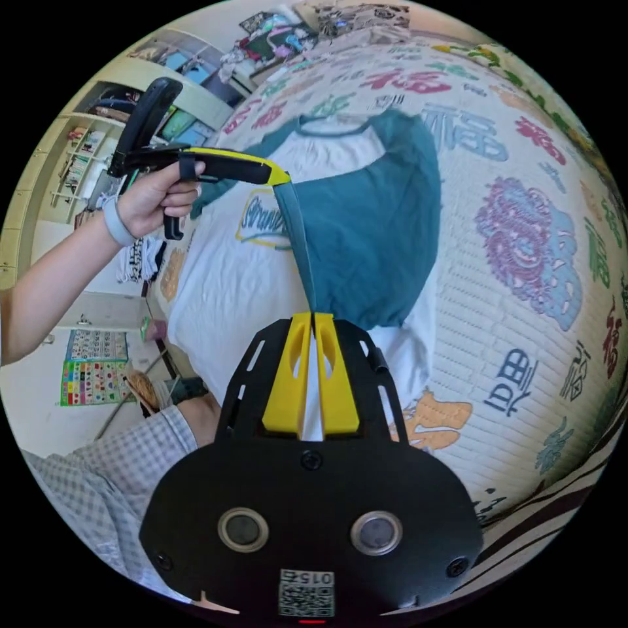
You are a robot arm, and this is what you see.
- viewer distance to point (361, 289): 18.3 centimeters
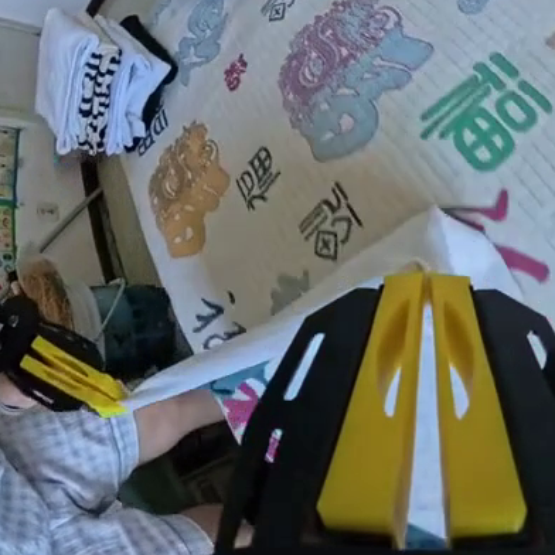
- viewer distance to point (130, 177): 66.4 centimeters
